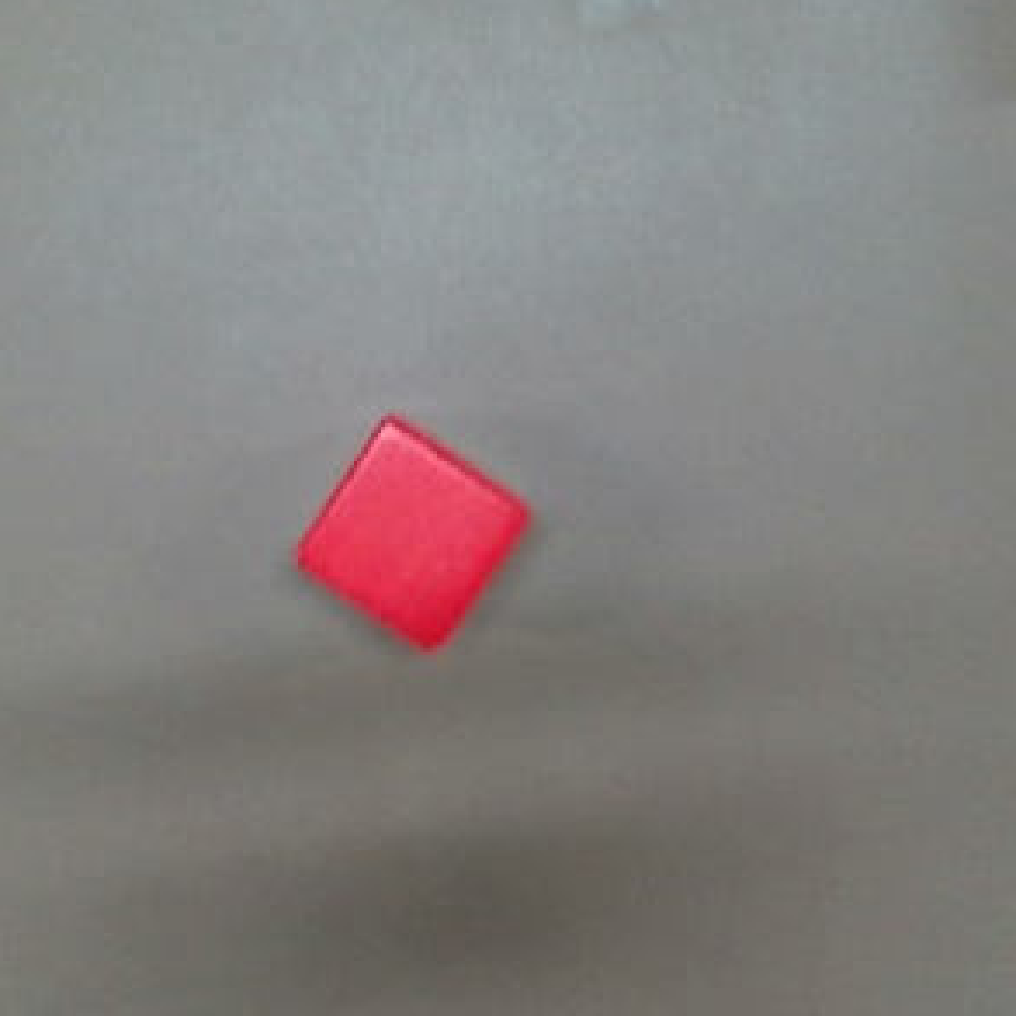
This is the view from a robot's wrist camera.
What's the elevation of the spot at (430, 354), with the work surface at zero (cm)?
About 0.0 centimeters
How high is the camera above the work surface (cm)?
About 41.6 centimeters
